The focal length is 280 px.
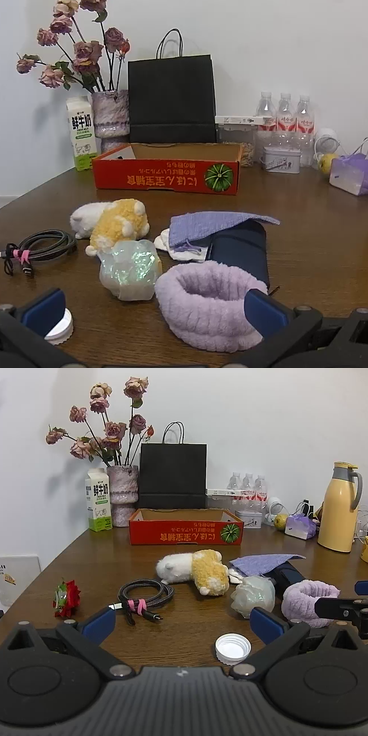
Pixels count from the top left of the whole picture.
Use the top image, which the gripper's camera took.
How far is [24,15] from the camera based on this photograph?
0.843 meters

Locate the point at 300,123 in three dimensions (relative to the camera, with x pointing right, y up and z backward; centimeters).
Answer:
(35.5, 19.4, -77.4)

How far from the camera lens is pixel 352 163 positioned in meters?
0.578

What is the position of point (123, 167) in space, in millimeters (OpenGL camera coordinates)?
(-130, 37, -591)

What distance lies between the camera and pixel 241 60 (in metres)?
0.796

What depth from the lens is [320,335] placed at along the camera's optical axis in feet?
0.238

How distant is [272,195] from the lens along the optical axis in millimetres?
559

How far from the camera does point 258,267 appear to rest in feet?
0.892

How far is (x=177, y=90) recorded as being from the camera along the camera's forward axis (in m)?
0.754

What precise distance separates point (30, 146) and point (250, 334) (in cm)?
112.0

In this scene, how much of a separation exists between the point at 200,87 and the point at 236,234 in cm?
53.5

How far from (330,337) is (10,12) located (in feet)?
4.476

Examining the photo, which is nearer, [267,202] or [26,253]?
[26,253]

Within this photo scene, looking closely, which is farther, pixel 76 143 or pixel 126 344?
pixel 76 143

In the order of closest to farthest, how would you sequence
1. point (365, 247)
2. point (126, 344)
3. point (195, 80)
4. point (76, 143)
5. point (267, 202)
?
1. point (126, 344)
2. point (365, 247)
3. point (267, 202)
4. point (195, 80)
5. point (76, 143)

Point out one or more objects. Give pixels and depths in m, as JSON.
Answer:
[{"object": "dark pouch", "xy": [236, 246], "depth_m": 0.294}]

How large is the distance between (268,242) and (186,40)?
2.320 ft

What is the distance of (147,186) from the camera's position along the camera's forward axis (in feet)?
1.953
